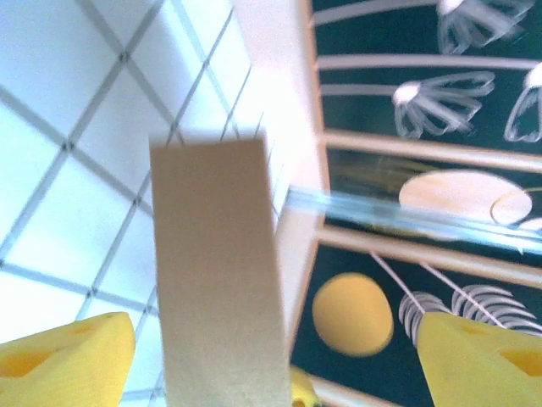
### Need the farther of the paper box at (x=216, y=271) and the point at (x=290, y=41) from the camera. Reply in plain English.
Of the two, the paper box at (x=216, y=271) and the point at (x=290, y=41), the farther is the point at (x=290, y=41).

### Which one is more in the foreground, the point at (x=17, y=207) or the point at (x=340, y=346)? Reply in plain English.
Of the two, the point at (x=17, y=207) and the point at (x=340, y=346), the one nearest the camera is the point at (x=17, y=207).

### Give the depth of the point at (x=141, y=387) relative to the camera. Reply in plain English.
Along the camera's viewing axis, the point at (x=141, y=387) is 42.5 centimeters out.

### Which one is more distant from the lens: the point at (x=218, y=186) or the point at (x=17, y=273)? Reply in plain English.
Of the point at (x=218, y=186) and the point at (x=17, y=273), the one sitting further away is the point at (x=17, y=273).

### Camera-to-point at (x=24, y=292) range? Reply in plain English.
The depth of the point at (x=24, y=292) is 25.6 centimeters.

